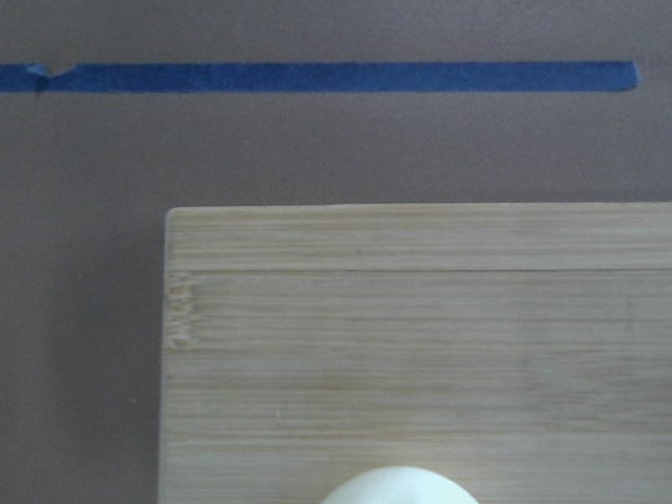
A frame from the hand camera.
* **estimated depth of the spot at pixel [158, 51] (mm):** 195
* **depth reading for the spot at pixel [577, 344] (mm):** 160
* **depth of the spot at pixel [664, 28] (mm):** 184
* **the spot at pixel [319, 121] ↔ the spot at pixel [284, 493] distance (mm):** 115
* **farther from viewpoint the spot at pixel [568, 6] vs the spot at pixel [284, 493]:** spot at pixel [568, 6]
